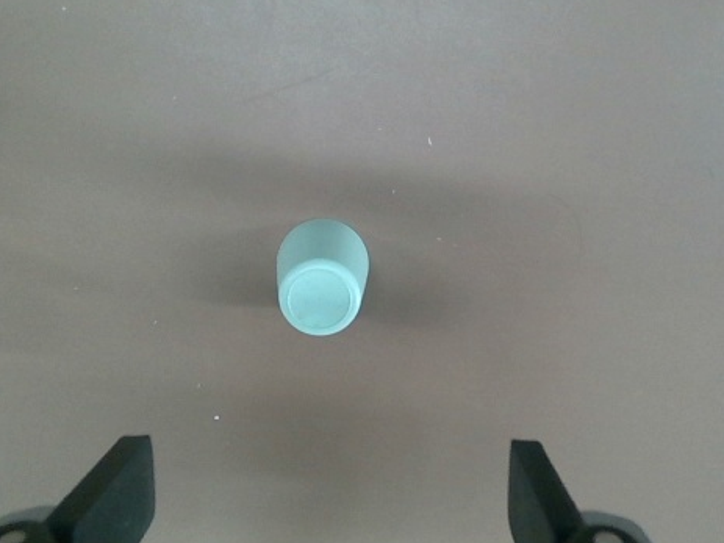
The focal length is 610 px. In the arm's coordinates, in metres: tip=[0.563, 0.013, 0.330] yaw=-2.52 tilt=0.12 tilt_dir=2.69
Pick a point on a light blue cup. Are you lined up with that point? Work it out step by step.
Light blue cup: at (322, 262)
Where the gripper would land: (337, 219)
Error right in the picture ~ -0.010 m
Error up in the picture ~ -0.014 m
Picture right, in the arm's axes = (cos(yaw), sin(yaw)) = (cos(-2.52), sin(-2.52)) = (-0.813, -0.582)
Picture up, in the arm's axes = (-sin(yaw), cos(yaw)) = (0.582, -0.813)
Move = error right * picture right + error up * picture up = -0.010 * (-0.813, -0.582) + (-0.014) * (0.582, -0.813) = (0.000, 0.017) m
Target = tip + move = (0.563, 0.013) + (0.000, 0.017) = (0.563, 0.030) m
Length of the move = sqrt(0.000**2 + 0.017**2) = 0.017 m
Lined up (within 0.02 m)? 0.017 < 0.02, so yes
